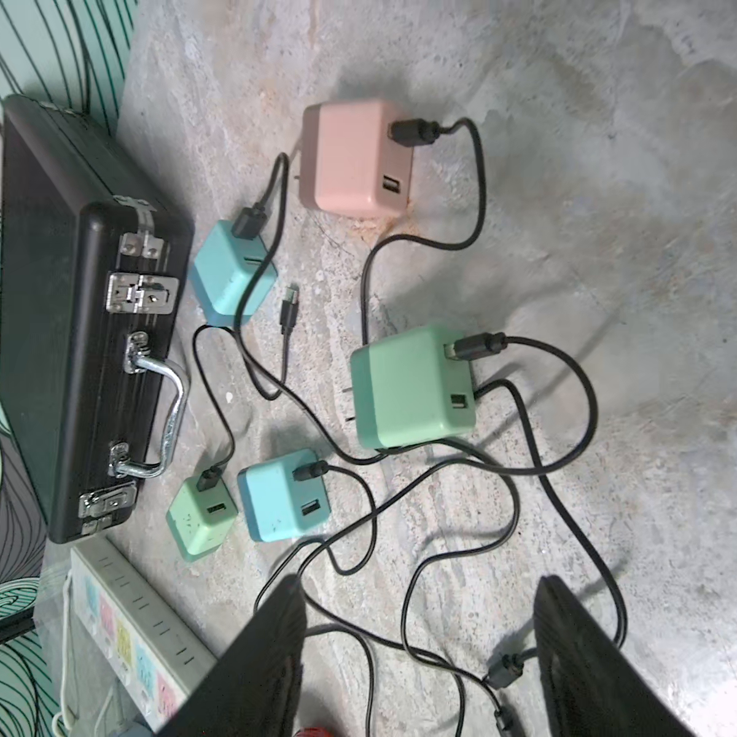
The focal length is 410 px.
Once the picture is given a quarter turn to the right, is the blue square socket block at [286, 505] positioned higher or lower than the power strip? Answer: Lower.
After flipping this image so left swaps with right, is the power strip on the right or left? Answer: Right.
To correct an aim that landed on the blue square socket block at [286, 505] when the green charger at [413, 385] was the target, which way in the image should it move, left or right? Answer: Right.
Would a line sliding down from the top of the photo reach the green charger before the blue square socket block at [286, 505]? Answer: Yes.
